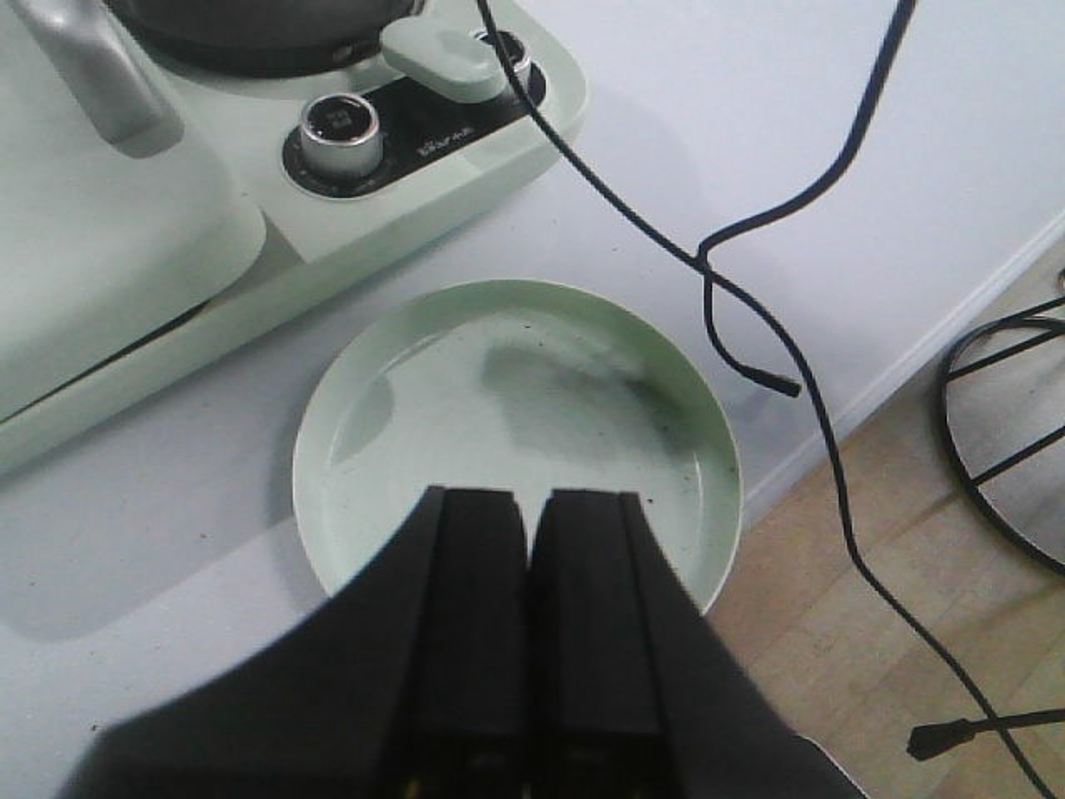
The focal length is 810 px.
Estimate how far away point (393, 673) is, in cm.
7.2
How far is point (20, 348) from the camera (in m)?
0.259
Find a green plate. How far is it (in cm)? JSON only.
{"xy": [523, 387], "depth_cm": 37.6}
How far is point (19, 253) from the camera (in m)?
0.264
